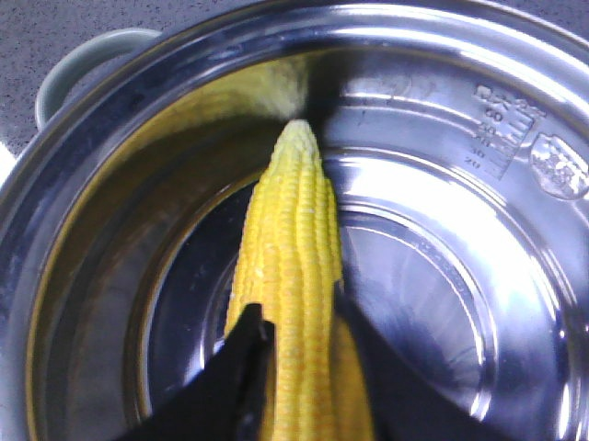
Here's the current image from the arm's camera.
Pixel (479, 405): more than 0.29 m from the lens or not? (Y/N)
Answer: N.
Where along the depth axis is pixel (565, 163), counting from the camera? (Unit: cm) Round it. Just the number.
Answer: 16
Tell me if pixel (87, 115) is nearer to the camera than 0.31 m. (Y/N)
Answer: Y.
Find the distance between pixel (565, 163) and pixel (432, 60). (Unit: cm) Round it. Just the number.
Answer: 6
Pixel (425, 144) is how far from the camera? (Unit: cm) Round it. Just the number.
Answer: 20
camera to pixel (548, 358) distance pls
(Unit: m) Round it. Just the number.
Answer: 0.19
